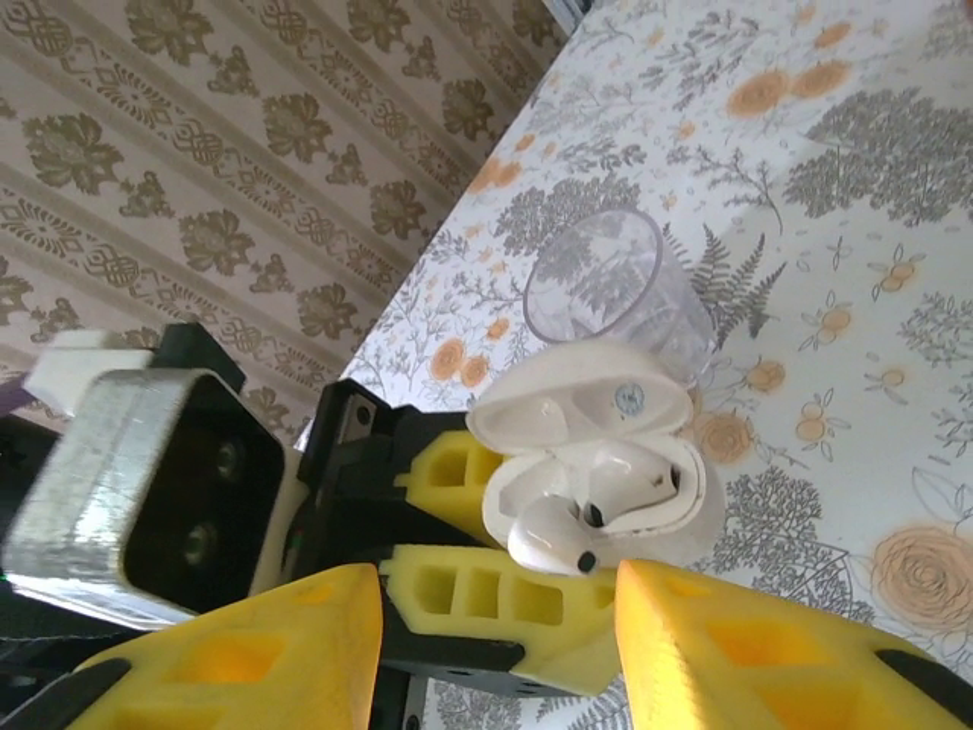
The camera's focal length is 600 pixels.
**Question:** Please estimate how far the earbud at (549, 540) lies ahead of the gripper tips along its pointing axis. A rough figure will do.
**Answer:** Still 2 cm.

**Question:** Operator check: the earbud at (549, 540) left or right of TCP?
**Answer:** Should be right.

